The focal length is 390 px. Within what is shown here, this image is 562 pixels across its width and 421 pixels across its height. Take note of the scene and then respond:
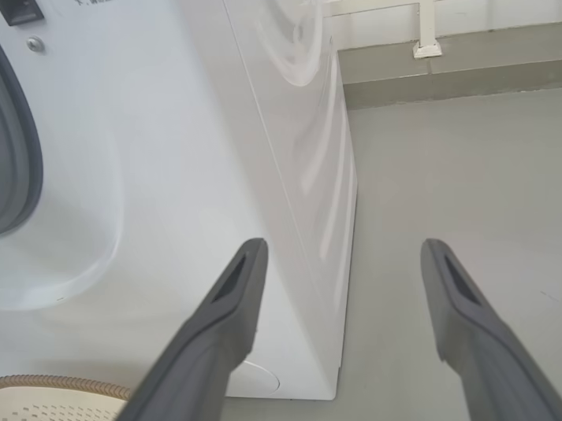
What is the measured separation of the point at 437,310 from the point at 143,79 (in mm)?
188

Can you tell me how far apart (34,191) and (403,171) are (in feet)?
2.144

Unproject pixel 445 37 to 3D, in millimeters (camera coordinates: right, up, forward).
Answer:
(496, 526, 1119)

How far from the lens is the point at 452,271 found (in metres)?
0.087

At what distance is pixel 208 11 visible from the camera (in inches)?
8.22

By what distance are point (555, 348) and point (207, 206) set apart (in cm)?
46.8

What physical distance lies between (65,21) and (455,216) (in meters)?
0.627

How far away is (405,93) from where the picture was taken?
0.992 m

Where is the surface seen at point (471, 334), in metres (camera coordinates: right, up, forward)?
(0.037, -0.025, 0.071)

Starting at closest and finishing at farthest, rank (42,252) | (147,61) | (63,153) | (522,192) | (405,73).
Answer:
(147,61)
(63,153)
(42,252)
(522,192)
(405,73)

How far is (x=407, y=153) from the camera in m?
0.838

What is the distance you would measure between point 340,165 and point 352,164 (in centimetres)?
14.5

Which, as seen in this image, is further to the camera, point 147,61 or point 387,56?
point 387,56

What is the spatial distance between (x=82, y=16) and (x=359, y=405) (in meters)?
0.467

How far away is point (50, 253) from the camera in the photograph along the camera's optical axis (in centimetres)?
37.1

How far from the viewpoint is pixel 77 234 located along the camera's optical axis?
34.3 cm

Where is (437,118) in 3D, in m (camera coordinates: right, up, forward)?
(0.385, 0.228, 0.918)

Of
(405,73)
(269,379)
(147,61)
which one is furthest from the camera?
(405,73)

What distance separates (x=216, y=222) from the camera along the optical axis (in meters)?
0.273

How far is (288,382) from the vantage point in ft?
1.414

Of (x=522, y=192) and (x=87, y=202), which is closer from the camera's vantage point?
(x=87, y=202)

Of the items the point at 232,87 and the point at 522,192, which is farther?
the point at 522,192

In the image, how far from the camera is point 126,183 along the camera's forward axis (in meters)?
0.264
